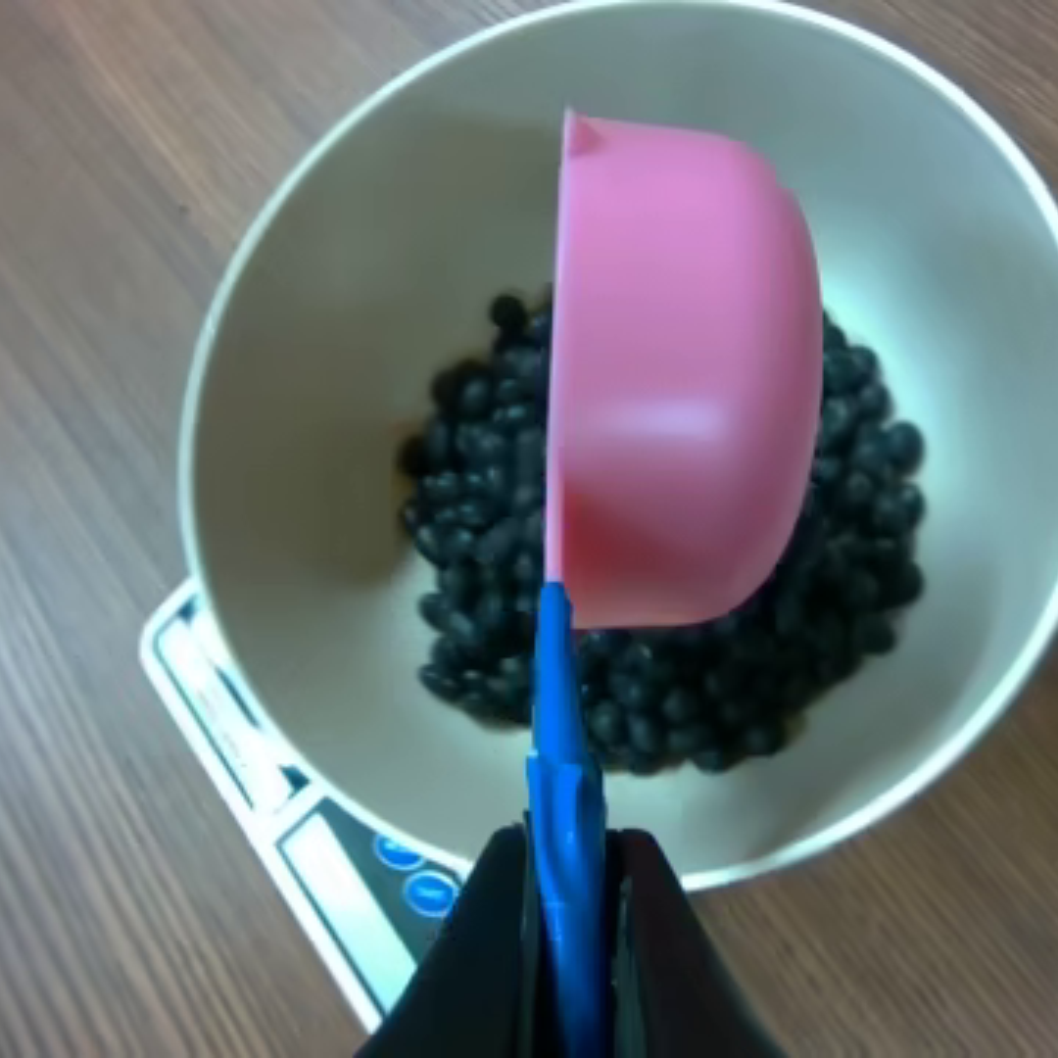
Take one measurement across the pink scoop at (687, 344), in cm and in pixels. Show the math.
Actual size ≈ 7.0 cm
Edges: (676, 625), (696, 132)
Size in pixels = sqrt((696 - 676)^2 + (625 - 132)^2) = 493 px
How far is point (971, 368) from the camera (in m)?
0.19
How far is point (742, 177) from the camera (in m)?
0.13
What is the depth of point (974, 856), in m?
0.23
